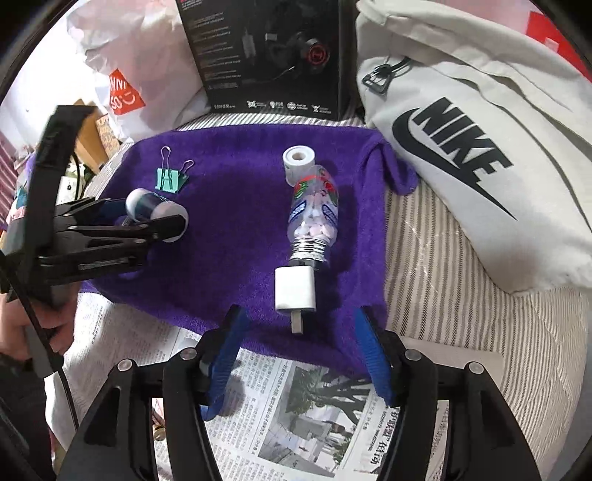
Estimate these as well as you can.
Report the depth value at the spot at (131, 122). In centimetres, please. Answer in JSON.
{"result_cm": 25.1}

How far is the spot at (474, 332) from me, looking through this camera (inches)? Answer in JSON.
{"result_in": 5.6}

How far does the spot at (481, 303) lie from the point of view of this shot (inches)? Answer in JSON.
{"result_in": 6.0}

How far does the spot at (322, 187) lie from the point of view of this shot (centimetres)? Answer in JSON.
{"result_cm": 16.6}

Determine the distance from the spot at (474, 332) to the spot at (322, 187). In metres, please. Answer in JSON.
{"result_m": 0.178}

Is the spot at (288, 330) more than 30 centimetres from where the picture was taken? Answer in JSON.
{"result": false}

